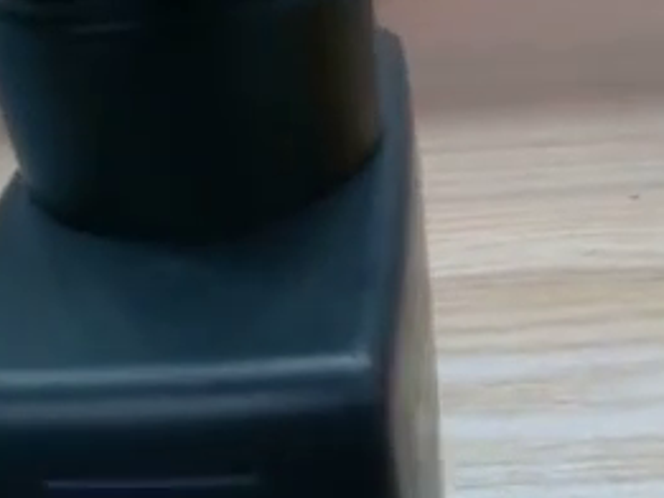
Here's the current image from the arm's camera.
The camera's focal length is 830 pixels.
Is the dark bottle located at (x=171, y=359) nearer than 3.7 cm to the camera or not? No
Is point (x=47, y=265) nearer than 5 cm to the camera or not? No
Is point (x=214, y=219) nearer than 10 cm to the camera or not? Yes
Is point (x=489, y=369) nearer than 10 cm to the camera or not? No
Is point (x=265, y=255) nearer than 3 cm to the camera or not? No
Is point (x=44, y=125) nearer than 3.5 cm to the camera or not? No
